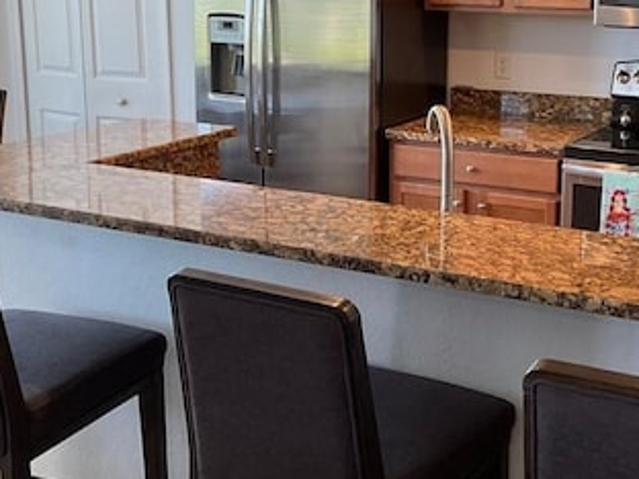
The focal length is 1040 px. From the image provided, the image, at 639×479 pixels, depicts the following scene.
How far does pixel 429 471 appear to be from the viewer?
1.70 meters

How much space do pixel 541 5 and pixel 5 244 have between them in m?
2.31

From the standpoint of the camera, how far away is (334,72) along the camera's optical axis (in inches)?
162

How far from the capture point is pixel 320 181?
4.30m

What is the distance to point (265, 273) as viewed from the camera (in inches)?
86.2

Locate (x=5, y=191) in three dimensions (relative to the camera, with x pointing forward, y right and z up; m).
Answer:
(2.30, -0.68, 0.11)

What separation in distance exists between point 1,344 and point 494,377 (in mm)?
914

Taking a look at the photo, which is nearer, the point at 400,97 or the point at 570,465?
the point at 570,465

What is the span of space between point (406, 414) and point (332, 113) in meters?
2.49

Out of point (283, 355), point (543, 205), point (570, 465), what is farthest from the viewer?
point (543, 205)

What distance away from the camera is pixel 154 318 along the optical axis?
2439 millimetres

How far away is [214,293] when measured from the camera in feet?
5.31

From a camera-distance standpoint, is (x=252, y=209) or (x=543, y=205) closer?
(x=252, y=209)

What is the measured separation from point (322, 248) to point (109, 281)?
2.63 ft

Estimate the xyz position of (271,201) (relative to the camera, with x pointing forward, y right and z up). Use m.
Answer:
(2.23, -0.10, 0.08)

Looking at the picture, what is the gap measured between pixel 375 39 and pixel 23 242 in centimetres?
184

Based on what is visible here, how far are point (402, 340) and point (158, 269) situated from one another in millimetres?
634

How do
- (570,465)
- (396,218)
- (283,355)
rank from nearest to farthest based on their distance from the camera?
1. (570,465)
2. (283,355)
3. (396,218)

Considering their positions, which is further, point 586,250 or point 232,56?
point 232,56

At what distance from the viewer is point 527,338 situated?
1.92 metres

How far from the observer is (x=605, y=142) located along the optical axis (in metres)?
3.85

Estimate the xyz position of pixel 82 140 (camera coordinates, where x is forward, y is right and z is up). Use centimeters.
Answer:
(285, -64, 27)

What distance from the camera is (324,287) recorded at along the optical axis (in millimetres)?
2157
